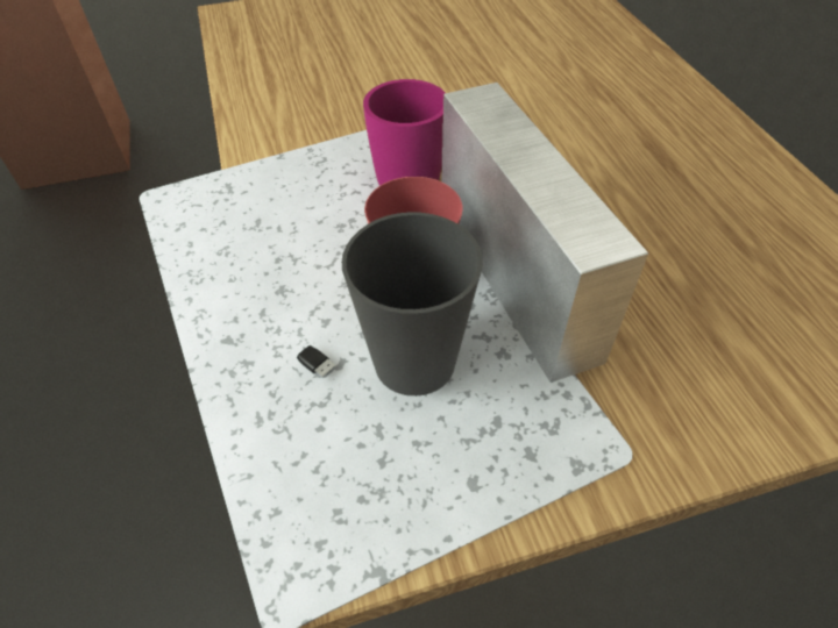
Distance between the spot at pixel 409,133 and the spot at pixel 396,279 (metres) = 0.160
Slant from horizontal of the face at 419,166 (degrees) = 84
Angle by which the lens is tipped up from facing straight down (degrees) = 40
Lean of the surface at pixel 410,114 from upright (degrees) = 4
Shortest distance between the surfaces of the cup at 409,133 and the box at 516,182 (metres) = 0.019
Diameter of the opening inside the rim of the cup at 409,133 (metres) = 0.069
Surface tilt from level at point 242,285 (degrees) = 0
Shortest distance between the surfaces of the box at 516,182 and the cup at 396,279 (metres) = 0.043
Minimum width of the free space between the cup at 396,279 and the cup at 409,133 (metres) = 0.149
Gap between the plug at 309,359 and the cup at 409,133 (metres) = 0.196
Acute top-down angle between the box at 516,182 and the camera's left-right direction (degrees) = 69
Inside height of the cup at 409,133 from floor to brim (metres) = 0.081
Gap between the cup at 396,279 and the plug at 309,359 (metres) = 0.028
